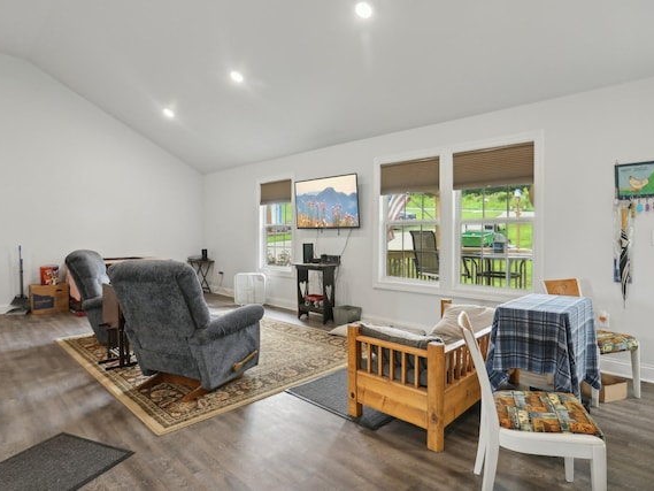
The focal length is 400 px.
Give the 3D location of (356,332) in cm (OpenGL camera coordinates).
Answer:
(20, -57, -260)

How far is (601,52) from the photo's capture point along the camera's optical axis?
3.03m

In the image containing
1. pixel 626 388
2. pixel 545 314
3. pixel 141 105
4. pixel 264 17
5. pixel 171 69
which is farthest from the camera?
pixel 141 105

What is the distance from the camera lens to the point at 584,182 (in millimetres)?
3459

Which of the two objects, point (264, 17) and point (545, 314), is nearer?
point (545, 314)

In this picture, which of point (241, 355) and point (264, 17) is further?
point (264, 17)

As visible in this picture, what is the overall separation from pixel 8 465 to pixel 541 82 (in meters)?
4.62

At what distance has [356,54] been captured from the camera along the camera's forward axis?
12.7 ft

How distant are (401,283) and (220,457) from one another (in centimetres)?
320

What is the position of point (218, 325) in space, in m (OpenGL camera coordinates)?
(-0.78, -0.58, -2.91)

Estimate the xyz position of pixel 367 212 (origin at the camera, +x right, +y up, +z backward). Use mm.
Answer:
(533, 440, -5271)

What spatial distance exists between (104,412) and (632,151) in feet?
14.7

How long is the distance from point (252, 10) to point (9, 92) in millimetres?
4769

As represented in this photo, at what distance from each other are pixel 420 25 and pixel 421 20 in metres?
0.06

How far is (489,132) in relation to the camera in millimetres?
4062

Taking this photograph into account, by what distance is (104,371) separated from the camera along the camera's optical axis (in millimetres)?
3573

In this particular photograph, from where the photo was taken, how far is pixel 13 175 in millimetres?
6244

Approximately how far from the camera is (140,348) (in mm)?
3154

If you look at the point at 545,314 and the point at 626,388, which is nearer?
the point at 545,314

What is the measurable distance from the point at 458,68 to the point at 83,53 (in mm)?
5106

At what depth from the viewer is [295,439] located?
237 centimetres

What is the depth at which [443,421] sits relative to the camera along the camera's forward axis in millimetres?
2207

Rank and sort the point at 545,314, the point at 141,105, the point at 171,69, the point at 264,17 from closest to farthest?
the point at 545,314 → the point at 264,17 → the point at 171,69 → the point at 141,105
